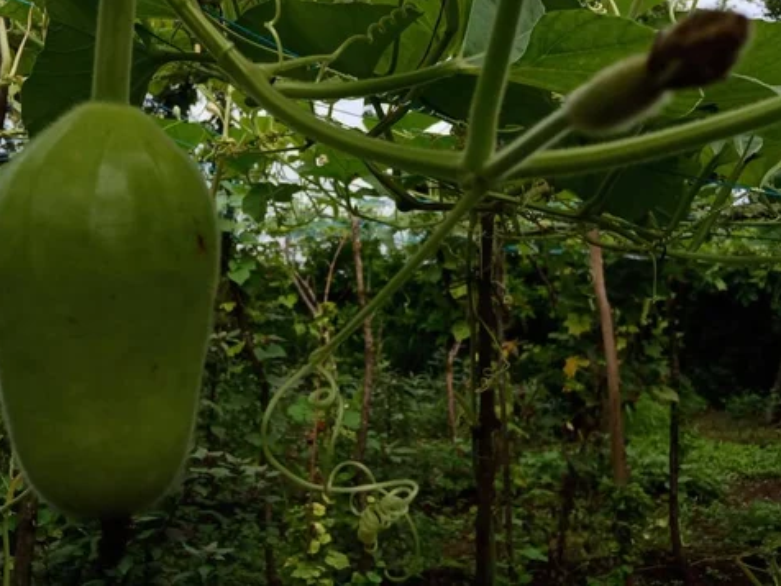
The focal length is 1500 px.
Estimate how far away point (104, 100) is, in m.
0.70
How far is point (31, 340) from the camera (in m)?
0.66
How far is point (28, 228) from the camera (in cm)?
66.2
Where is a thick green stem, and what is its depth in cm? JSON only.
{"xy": [283, 104], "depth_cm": 74.7}
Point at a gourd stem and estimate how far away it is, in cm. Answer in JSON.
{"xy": [504, 28], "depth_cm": 69.2}
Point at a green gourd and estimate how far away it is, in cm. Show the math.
Position in the image: (100, 309)
Edges: (100, 102), (100, 516)
Apparent span = 516 - 102 = 414 px
Real span ≈ 18.4 cm
Depth = focal length · real span / apparent span = 1500 · 18.4 / 414 = 66.7 cm
